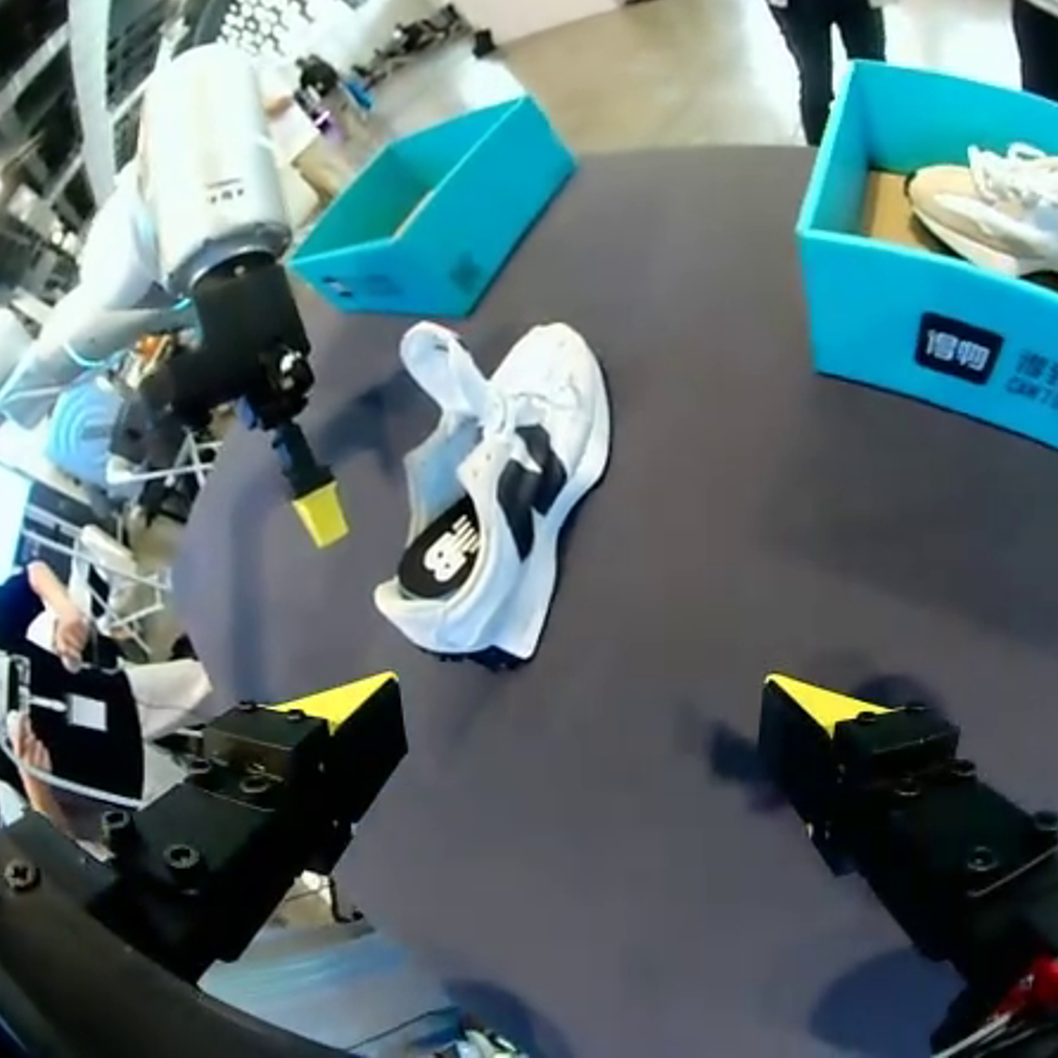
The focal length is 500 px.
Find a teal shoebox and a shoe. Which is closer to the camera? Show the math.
Teal shoebox: pixel (933, 328), depth ≈ 23.6 cm
Shoe: pixel (515, 451), depth ≈ 35.1 cm
Depths: 23.6 < 35.1
Answer: teal shoebox
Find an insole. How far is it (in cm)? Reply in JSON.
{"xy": [437, 565], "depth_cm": 33.4}
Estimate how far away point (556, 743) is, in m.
0.342
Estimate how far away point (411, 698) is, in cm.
41.2
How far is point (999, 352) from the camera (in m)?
0.212
